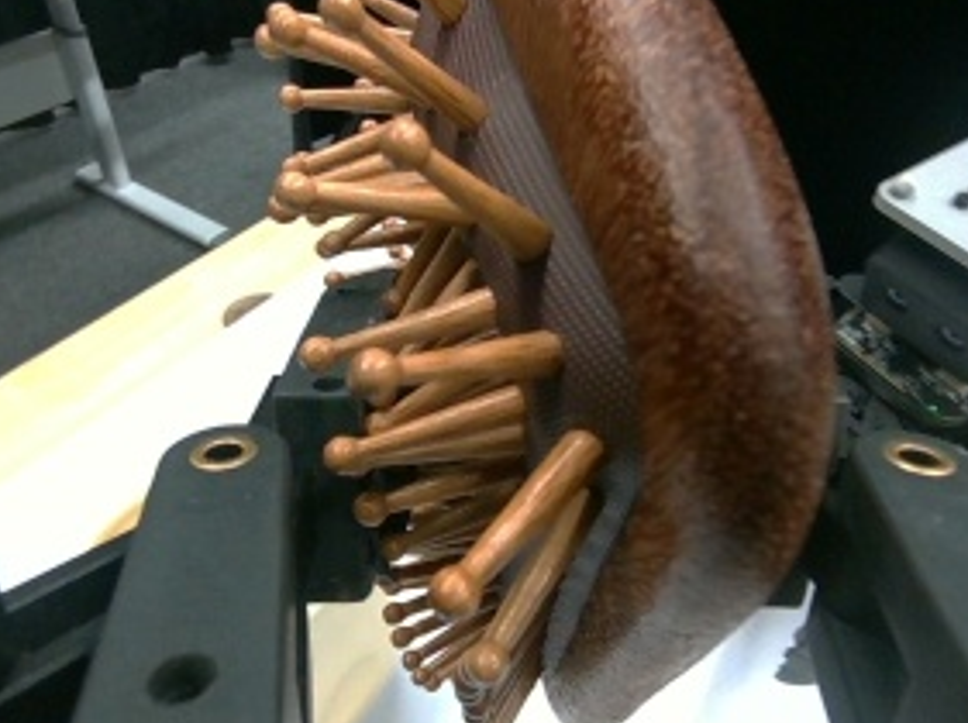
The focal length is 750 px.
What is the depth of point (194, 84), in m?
2.25
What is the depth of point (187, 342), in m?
0.50
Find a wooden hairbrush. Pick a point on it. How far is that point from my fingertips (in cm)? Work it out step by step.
Where the fingertips would meet: pixel (542, 378), depth: about 11.2 cm
Wooden hairbrush: pixel (594, 373), depth: about 7.0 cm
Forward = object depth - fingertip depth = 7.0 - 11.2 = -4.2 cm
Right of the fingertips: about 0.1 cm
Down from the fingertips: about -0.1 cm
Total distance = sqrt(forward^2 + right^2 + down^2) = sqrt((-4.2)^2 + 0.1^2 + (-0.1)^2) = 4.2 cm
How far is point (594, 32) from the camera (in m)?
0.06
